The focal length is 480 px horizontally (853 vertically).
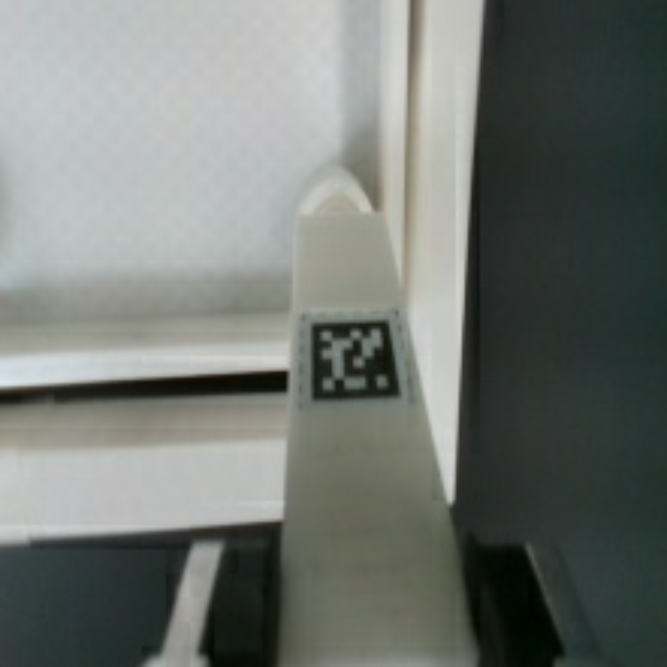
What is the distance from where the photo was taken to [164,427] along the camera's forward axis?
0.624 ft

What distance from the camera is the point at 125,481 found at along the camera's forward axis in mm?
188

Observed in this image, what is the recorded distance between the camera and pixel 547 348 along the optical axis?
221mm

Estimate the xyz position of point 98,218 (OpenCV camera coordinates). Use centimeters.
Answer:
(-9.5, -2.6, 19.5)

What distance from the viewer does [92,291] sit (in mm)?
200

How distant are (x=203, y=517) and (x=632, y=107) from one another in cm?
20.6

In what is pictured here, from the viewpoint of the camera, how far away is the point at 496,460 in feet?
0.747

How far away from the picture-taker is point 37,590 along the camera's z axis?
221 mm

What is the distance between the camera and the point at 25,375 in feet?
0.601

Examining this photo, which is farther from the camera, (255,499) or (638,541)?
(638,541)

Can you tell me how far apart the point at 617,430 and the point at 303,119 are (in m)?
0.171

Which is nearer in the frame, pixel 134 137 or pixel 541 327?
pixel 134 137

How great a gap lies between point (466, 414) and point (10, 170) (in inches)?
7.93

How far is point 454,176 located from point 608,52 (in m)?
0.083

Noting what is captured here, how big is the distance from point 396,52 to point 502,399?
0.104m

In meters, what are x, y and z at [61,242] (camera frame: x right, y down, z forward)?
(-0.110, -0.021, 0.196)

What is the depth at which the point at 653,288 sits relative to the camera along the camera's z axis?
0.220 meters

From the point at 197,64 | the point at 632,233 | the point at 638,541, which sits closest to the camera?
the point at 197,64

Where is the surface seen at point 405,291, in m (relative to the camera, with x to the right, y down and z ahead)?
(0.028, -0.009, 0.183)

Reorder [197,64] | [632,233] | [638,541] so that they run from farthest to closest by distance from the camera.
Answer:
[638,541]
[632,233]
[197,64]

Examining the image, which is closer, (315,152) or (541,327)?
(315,152)

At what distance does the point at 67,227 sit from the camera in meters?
0.195

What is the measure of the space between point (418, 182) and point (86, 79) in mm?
130
